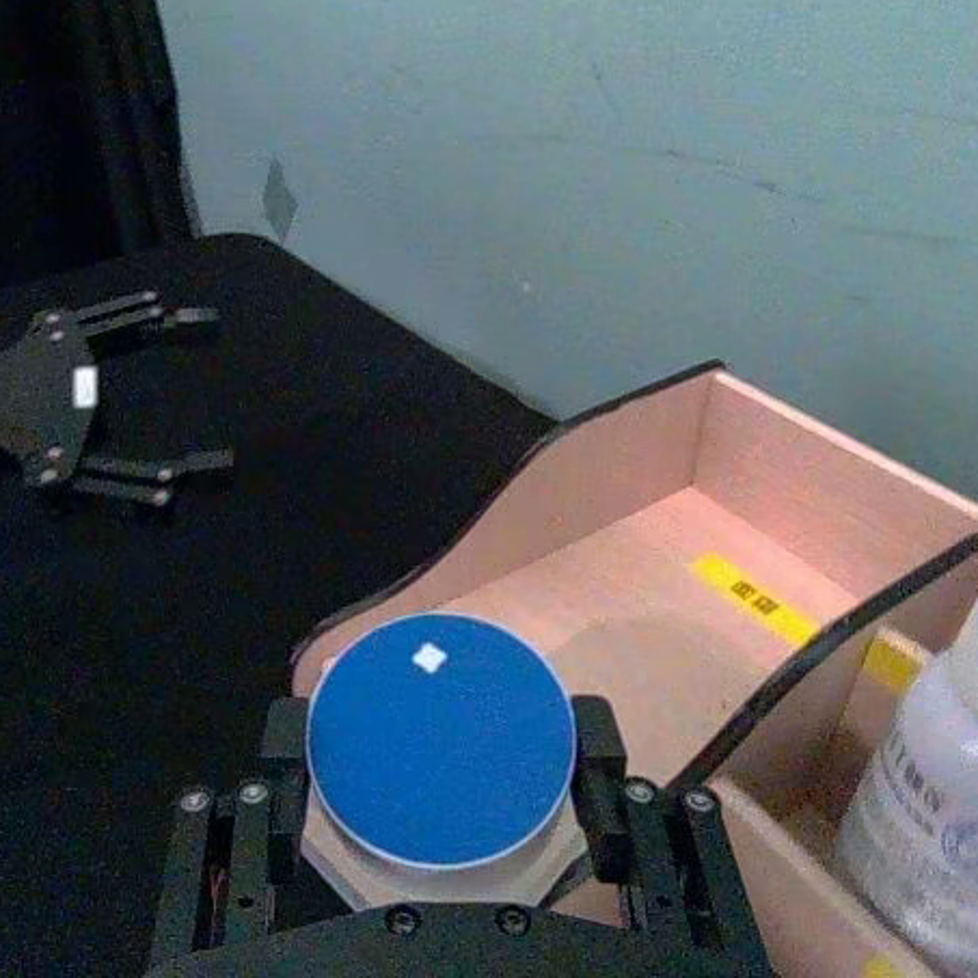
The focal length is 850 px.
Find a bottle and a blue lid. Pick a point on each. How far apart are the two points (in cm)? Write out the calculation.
Bottle: pixel (970, 827), depth ≈ 16.1 cm
Blue lid: pixel (441, 720), depth ≈ 14.9 cm
Offset across the image ≈ 10.5 cm
Depth offset = 16.1 - 14.9 = 1.2 cm
Distance = √(offset across the image² + depth offset²) = √(10.5² + 1.2²) = 10.6 cm
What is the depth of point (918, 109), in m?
0.303
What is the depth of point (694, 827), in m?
0.129
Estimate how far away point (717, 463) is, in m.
0.333
